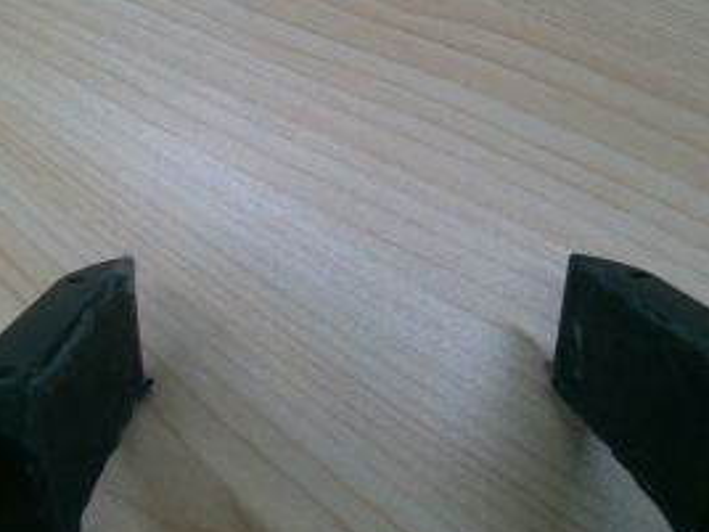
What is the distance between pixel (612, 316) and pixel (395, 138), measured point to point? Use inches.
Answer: 3 inches.
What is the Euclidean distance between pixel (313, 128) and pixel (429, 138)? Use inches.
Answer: 1 inch.
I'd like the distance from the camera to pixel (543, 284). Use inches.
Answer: 5 inches.
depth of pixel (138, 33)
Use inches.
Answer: 6 inches.
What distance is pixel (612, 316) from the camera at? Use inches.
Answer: 3 inches.
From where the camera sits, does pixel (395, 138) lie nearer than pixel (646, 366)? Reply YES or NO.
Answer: NO.
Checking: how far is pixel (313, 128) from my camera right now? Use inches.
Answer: 5 inches.
